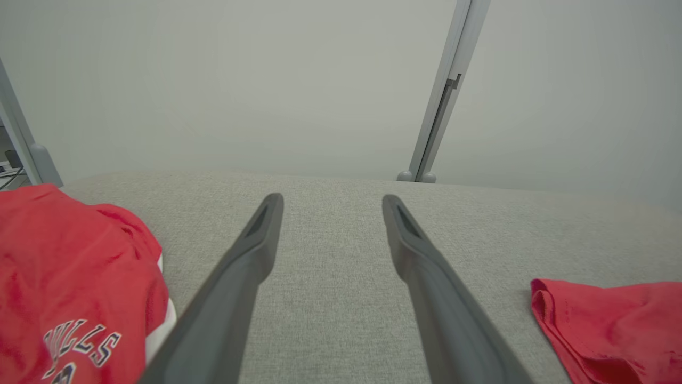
How far does the grey post at column 440, row 106 lie from the point of view of this shot (meters)?
0.656 meters.
What's the camera's distance to the surface at column 440, row 45 (meters)?
Roughly 0.569 meters from the viewpoint.
What is the distance between the camera and the surface at column 438, row 260 (meters)?
It's roughly 0.074 meters from the lens.
